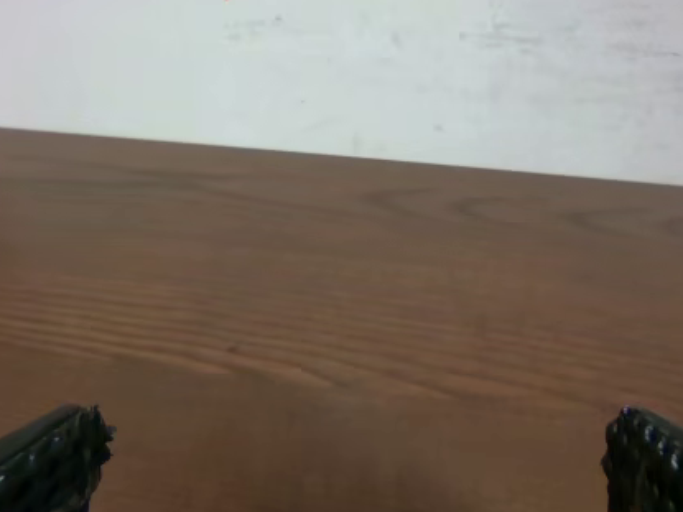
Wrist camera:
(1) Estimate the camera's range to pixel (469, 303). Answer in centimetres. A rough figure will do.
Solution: 39 cm.
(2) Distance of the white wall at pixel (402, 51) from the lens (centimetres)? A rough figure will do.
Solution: 54 cm.
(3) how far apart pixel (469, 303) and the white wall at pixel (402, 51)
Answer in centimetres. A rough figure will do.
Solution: 29 cm.
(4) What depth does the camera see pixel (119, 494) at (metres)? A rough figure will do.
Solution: 0.26 m.
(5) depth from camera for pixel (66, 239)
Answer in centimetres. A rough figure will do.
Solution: 45 cm.
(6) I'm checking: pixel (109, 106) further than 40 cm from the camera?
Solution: Yes.
